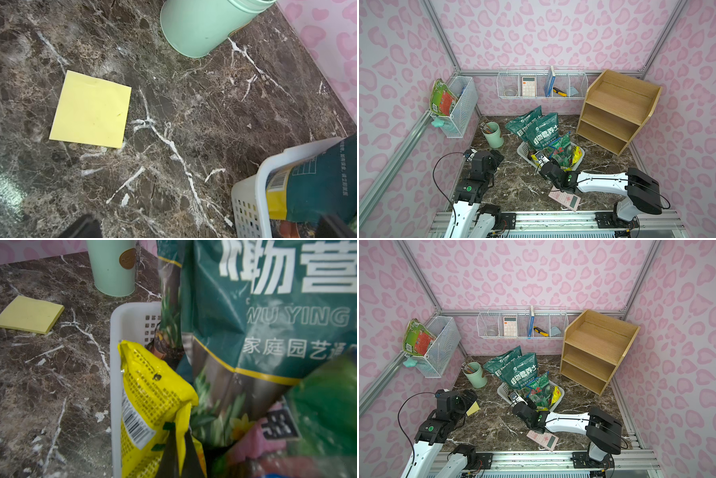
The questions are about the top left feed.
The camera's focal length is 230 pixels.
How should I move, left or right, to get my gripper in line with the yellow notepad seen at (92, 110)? Left, as far as I can tell.
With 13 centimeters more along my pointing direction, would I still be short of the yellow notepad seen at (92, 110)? yes
